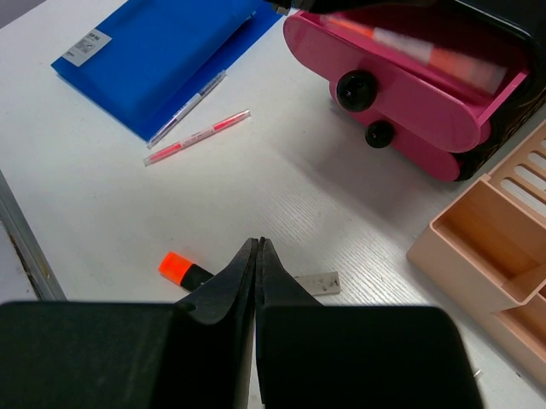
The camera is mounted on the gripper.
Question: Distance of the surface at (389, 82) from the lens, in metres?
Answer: 0.236 metres

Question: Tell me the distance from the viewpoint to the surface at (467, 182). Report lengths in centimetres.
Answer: 36.6 centimetres

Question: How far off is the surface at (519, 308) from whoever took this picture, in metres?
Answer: 0.288 metres

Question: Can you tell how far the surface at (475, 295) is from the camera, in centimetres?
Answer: 27.4 centimetres

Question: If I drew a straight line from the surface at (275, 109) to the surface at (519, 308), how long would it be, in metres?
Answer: 0.342 metres

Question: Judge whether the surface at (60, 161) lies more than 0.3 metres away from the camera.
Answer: yes

